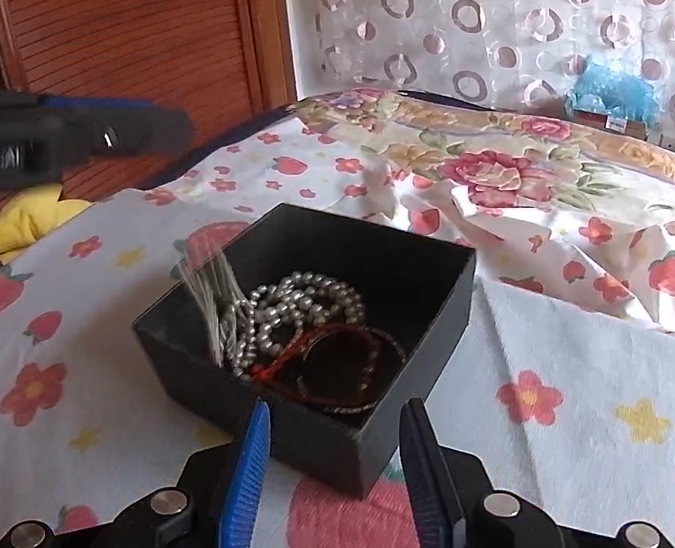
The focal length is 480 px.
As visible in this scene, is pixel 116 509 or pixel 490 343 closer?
pixel 116 509

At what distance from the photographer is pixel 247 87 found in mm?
1294

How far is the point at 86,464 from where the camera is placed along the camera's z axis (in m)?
0.214

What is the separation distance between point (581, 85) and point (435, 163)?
107.3cm

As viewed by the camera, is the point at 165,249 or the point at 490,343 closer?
the point at 490,343

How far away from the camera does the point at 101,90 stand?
88.1cm

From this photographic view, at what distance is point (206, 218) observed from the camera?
1.338ft

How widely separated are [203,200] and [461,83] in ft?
4.963

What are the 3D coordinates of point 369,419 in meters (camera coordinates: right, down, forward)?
(0.012, 0.051, 0.163)

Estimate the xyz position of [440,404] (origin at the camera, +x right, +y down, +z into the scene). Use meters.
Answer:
(0.052, 0.066, 0.232)

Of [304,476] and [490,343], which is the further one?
[490,343]

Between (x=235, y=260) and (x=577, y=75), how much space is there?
6.290 ft

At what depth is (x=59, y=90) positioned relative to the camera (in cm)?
78.9

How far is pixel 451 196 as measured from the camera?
0.878 m

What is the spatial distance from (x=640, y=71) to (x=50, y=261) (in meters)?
2.018

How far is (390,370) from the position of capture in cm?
24.0

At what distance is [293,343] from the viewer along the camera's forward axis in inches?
10.24
